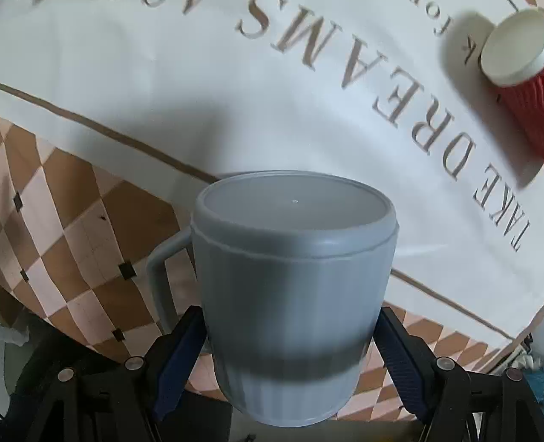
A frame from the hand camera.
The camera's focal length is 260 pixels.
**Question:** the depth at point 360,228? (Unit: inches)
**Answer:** Looks like 3.0 inches.

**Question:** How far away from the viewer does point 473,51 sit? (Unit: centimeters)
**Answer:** It's roughly 8.9 centimeters from the lens.

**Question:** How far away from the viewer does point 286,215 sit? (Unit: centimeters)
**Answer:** I'd estimate 8.1 centimeters.

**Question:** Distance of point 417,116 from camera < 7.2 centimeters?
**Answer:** No

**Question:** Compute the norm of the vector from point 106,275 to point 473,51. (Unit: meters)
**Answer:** The distance is about 0.265 meters.

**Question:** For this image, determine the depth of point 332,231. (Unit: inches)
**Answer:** It's roughly 2.9 inches from the lens.

